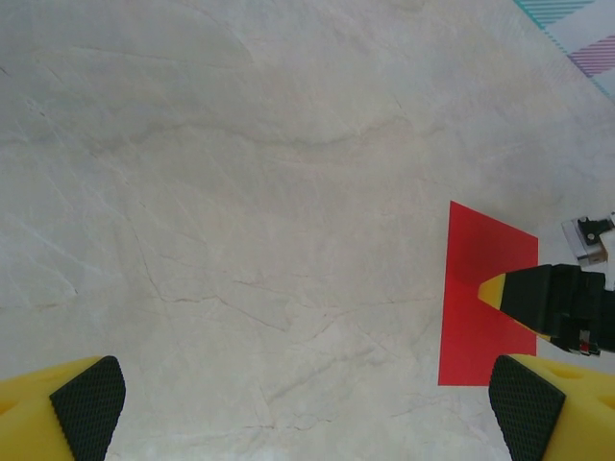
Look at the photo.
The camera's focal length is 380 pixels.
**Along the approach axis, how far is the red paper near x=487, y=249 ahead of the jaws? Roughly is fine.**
0.31 meters

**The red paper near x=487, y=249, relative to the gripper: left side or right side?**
Right

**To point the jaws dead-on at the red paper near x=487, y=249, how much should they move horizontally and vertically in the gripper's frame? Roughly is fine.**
0.21 meters right and 0.14 meters down

